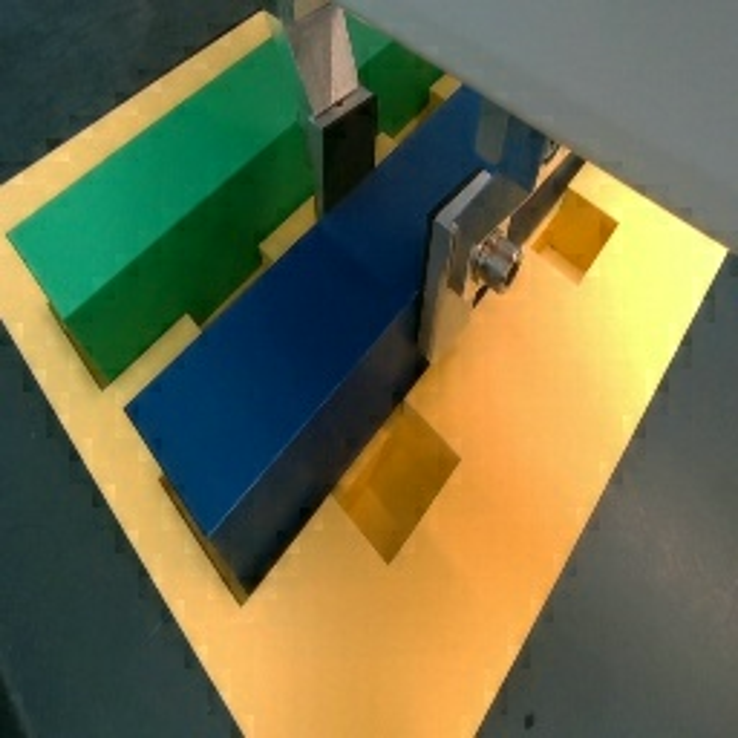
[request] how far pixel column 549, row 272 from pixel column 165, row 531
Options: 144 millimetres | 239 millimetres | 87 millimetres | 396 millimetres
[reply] 144 millimetres
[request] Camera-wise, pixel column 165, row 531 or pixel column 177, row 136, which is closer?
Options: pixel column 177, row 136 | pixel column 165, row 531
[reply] pixel column 165, row 531
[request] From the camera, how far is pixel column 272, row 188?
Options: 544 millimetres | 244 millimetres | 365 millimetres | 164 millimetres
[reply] 164 millimetres
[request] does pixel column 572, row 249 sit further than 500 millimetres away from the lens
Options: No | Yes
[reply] No
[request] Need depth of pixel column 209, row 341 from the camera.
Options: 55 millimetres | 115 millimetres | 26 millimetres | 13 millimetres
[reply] 115 millimetres
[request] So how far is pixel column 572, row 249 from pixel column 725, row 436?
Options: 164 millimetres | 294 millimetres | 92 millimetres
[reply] 92 millimetres
